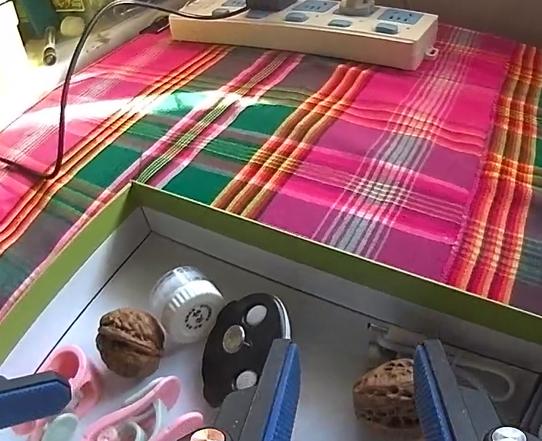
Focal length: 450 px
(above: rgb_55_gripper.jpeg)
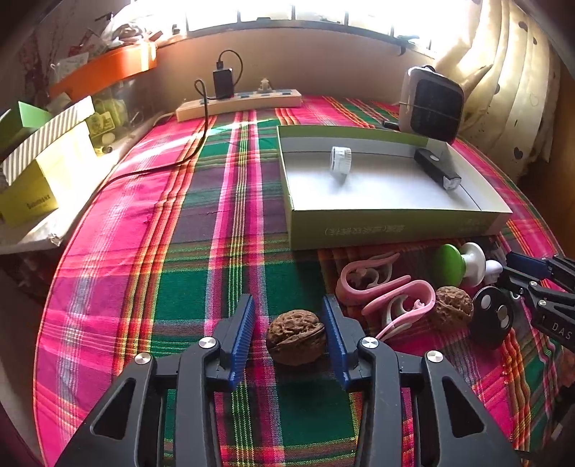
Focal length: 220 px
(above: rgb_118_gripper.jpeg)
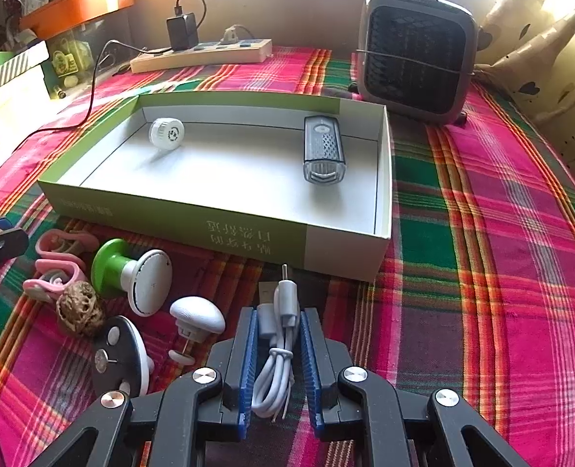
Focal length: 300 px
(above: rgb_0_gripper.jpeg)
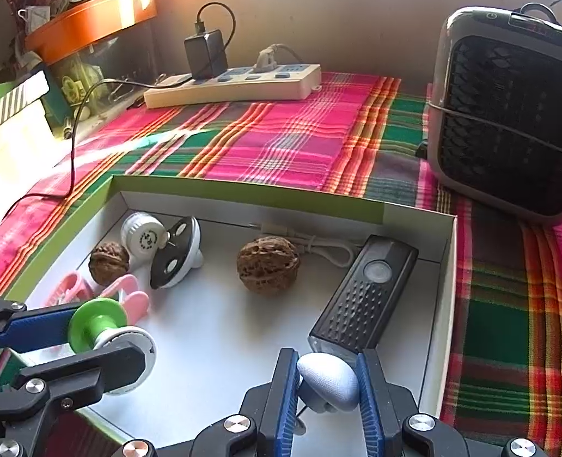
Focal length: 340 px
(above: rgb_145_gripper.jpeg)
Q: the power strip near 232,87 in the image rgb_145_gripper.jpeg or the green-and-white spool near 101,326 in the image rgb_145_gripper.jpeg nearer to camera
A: the green-and-white spool
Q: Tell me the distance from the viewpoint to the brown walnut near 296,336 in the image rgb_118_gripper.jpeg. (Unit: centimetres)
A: 9.6 cm
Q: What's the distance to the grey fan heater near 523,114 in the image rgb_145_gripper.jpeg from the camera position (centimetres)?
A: 14.6 cm
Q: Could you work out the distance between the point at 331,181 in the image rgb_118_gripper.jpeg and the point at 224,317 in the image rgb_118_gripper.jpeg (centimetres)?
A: 15.5 cm
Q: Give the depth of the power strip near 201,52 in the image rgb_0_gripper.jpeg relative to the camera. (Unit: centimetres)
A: 41.3 cm
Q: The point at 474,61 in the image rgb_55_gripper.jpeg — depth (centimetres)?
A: 33.7 cm
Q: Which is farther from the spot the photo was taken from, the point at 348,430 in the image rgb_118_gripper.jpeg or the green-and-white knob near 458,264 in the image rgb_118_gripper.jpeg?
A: the green-and-white knob near 458,264 in the image rgb_118_gripper.jpeg
